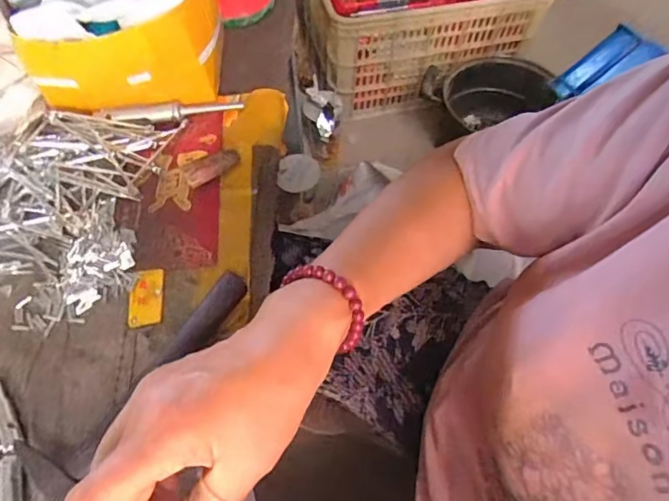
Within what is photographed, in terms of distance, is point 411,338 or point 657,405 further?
point 411,338

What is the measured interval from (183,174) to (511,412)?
0.315 metres

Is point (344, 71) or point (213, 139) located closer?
point (213, 139)

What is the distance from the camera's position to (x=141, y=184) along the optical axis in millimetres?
425

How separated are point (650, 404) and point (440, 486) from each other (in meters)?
0.223

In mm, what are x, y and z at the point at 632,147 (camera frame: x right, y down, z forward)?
(158, -55, 264)

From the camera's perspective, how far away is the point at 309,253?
1.723 feet

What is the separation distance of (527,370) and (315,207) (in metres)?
0.792

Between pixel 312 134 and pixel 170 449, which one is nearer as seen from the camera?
pixel 170 449

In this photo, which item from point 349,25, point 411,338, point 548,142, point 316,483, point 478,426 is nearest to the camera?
point 548,142

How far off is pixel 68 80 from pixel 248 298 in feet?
0.824

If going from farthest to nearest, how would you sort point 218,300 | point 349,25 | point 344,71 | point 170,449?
1. point 344,71
2. point 349,25
3. point 218,300
4. point 170,449

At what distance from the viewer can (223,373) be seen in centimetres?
24.6

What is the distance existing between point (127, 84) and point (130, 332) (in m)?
0.218

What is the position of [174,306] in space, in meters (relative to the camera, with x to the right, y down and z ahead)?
(-0.119, 0.042, 0.370)

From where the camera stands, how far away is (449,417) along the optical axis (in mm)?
429

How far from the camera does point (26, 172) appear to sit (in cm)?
41.8

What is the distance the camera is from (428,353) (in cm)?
51.2

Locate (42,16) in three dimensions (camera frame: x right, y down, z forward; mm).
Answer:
(-225, -181, 382)

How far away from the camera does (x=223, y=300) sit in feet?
1.178

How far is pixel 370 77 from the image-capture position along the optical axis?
116.8cm

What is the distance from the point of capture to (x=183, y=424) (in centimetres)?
22.6

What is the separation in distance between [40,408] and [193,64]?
294mm
